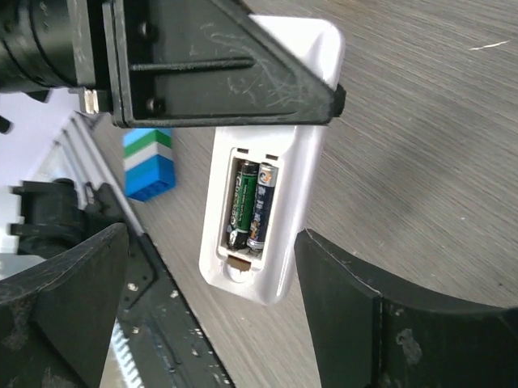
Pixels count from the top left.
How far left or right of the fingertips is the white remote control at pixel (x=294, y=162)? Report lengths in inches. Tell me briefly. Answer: Something like 1.4 in to the right.
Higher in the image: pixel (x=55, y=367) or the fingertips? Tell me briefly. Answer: The fingertips are higher in the image.
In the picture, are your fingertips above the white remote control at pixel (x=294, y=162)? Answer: No.
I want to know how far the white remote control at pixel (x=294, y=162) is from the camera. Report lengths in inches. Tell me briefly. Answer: Close to 5.8 in.
